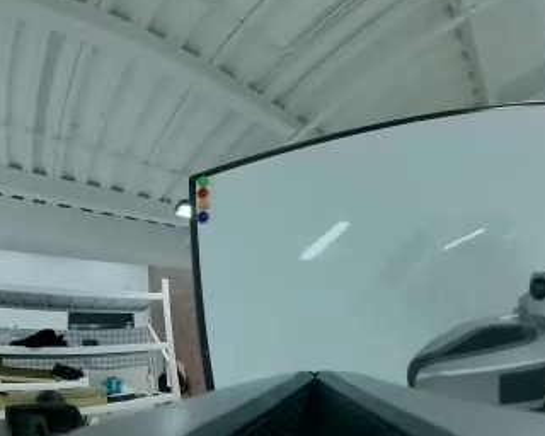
How much distance separates the camera from the whiteboard near column 401, row 242? (Unit: centimetres) Digits only.
Answer: 48
Which of these is closer to the viewer: the surface at column 198, row 131 or the surface at column 300, row 160?
Answer: surface at column 300, row 160
Estimate the distance that separates the surface at column 181, row 183 and the whiteboard near column 401, row 242. (Unit: centimetres) Digits only.
Answer: 229
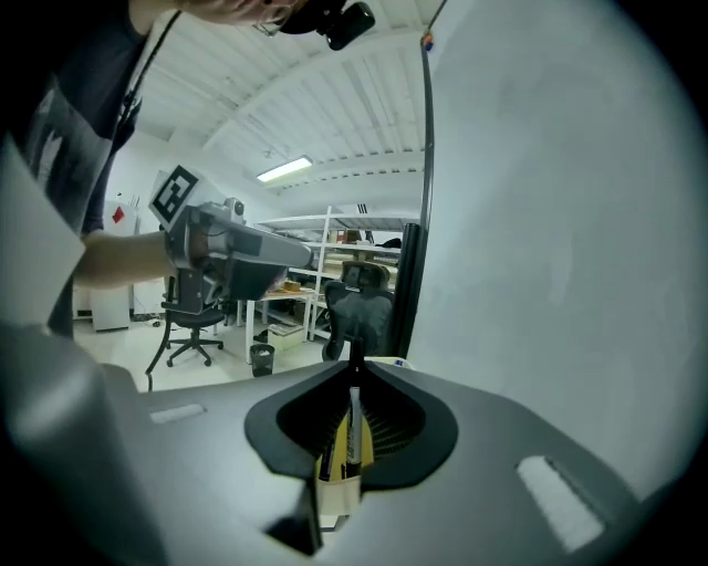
How much distance separates the camera from the surface at column 349, row 265? (Unit: centimetres) Digits only.
Answer: 100
Which of these is closer to the viewer: the surface at column 340, row 307 or the surface at column 357, row 247?
Answer: surface at column 340, row 307
Estimate the distance that separates the surface at column 357, row 247 and the surface at column 349, row 265. (Unit: centimetres) Digits only.
Answer: 109
